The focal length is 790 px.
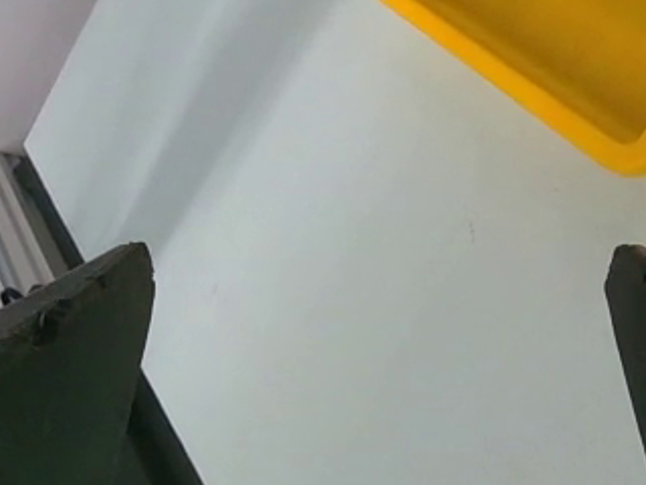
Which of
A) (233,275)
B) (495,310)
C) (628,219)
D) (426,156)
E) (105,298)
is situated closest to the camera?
(105,298)

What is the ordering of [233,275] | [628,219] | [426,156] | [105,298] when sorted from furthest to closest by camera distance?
[233,275] → [426,156] → [628,219] → [105,298]

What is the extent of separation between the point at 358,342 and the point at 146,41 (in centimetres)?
37.4

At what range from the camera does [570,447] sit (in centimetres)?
37.2

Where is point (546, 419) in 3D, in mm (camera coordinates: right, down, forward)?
(108, 85, 382)

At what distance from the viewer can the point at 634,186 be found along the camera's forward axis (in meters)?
0.366

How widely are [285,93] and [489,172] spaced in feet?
0.617

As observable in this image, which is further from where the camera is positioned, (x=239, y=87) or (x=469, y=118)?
(x=239, y=87)

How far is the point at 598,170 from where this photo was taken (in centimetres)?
38.0

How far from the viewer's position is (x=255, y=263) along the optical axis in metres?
0.551

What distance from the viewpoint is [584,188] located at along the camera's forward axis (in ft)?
1.260

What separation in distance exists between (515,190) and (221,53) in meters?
0.303

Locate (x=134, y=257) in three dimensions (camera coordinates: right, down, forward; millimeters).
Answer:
(-33, 2, 142)

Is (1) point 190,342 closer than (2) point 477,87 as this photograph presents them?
No

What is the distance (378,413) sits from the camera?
0.455 meters

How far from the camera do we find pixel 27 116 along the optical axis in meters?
0.880

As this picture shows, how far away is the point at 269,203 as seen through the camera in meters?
0.550

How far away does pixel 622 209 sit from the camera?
369 mm

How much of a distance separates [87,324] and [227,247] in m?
0.455

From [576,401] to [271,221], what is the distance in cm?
24.9

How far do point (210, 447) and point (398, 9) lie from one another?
1.047ft

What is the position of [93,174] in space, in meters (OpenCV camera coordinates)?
(-0.206, -0.062, 0.729)

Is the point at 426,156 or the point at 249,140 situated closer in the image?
the point at 426,156
